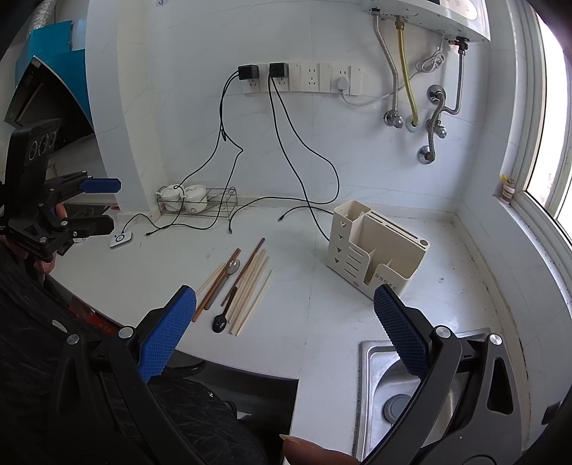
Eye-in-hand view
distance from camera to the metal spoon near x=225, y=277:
0.528 meters
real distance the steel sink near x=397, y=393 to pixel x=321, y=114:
0.792 meters
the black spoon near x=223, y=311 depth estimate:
0.451 meters
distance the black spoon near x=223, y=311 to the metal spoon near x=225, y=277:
0.099 meters
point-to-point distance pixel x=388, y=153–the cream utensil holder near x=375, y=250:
0.347 meters
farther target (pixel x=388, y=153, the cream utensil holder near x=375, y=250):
Pixel x=388, y=153
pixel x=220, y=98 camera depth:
0.586 meters
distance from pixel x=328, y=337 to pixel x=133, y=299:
0.493 meters
